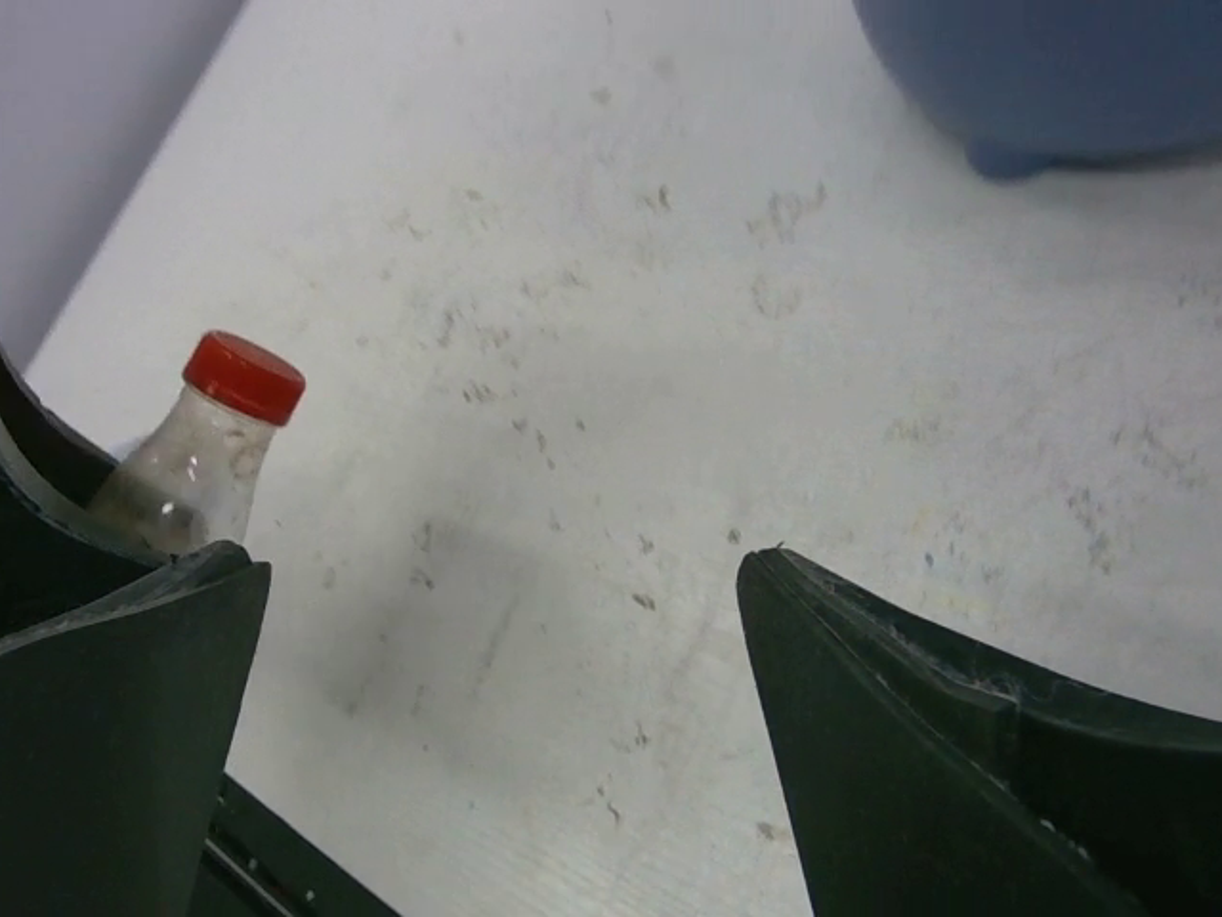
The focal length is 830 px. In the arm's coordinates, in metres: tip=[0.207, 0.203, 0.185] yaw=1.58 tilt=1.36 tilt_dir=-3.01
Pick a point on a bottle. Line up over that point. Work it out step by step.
Bottle: pixel (174, 495)
Where the gripper would land: (768, 709)
Offset right in the picture ≈ -0.160 m
Offset up in the picture ≈ 0.066 m
Picture right, in the arm's axes = (cos(yaw), sin(yaw)) = (cos(1.58), sin(1.58)) = (-0.009, 1.000)
Picture up, in the arm's axes = (-sin(yaw), cos(yaw)) = (-1.000, -0.009)
Move = offset right * picture right + offset up * picture up = -0.160 * (-0.009, 1.000) + 0.066 * (-1.000, -0.009) = (-0.065, -0.161) m
Target = tip + move = (0.207, 0.203) + (-0.065, -0.161) = (0.142, 0.042) m
Distance to move = sqrt((-0.065)^2 + (-0.161)^2) = 0.174 m
Lined up to begin with (within 0.02 m)? 0.174 >= 0.02, so no
